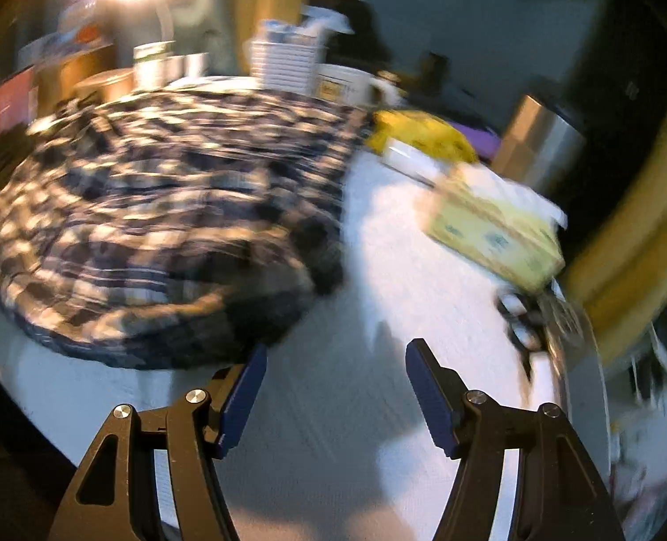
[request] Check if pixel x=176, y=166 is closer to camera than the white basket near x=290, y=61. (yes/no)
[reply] yes
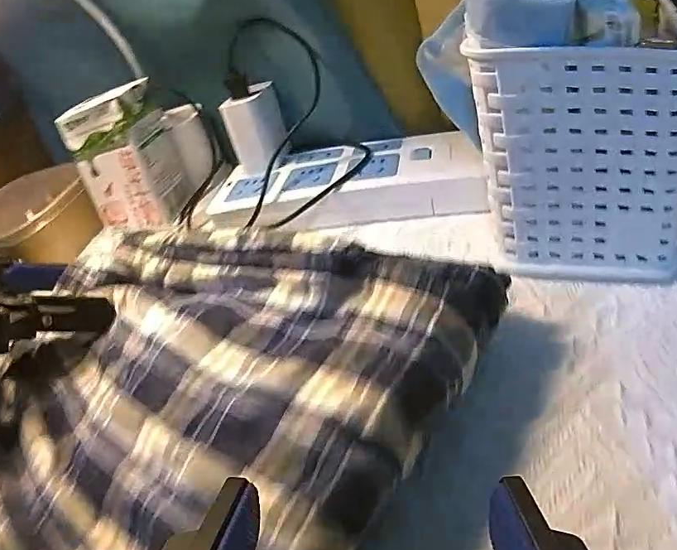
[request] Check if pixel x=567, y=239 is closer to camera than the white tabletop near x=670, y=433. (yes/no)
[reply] no
